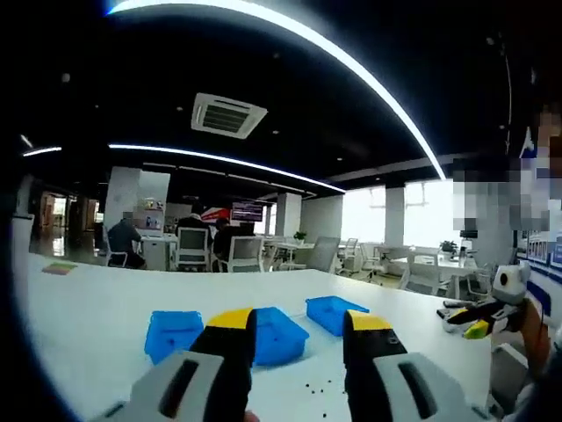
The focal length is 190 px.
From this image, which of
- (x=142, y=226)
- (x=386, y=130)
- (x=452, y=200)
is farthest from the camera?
(x=452, y=200)

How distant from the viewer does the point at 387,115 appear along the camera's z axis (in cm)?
203.2

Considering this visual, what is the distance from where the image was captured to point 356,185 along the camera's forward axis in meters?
5.096

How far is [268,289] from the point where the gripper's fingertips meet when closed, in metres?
0.733

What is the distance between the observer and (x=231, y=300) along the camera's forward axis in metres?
0.618

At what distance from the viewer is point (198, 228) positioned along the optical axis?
2.358 m

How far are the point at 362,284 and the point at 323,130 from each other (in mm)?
2530

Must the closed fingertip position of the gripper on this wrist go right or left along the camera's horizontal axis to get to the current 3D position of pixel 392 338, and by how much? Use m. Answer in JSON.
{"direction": "right", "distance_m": 0.049}

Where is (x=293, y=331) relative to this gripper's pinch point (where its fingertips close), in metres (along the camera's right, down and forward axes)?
(0.001, 0.186, 0.258)

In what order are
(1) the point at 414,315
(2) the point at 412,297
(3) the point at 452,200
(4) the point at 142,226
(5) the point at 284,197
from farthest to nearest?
(5) the point at 284,197, (3) the point at 452,200, (4) the point at 142,226, (2) the point at 412,297, (1) the point at 414,315

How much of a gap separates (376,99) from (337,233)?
157.53 inches

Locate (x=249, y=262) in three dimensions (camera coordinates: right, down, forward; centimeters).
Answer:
(-58.8, 44.7, 237.4)

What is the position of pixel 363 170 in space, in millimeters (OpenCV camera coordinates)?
(1736, -1474, 4291)

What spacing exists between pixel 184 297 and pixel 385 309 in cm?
74.8

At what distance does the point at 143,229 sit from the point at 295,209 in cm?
428.3

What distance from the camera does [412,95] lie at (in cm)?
147.4

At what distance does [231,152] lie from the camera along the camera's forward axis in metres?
3.414

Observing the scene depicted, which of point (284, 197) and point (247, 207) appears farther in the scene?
point (284, 197)

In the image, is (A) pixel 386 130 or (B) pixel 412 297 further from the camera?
(A) pixel 386 130

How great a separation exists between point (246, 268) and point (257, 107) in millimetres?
2067

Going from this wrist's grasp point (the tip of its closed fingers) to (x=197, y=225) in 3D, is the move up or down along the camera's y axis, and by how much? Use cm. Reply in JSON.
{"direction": "up", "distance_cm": 9.5}

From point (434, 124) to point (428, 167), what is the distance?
5.764 ft

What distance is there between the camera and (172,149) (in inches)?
106.97

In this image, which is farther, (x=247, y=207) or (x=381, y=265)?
(x=381, y=265)

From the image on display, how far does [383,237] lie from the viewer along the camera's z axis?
461.1 centimetres

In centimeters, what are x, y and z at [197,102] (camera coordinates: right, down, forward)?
(-118.0, -152.9, 162.6)

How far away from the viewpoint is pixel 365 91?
5.396 ft
